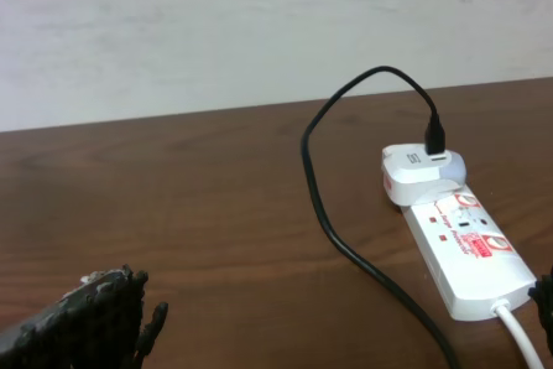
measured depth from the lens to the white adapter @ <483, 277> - 27.9 cm
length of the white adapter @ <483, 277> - 15.1 cm
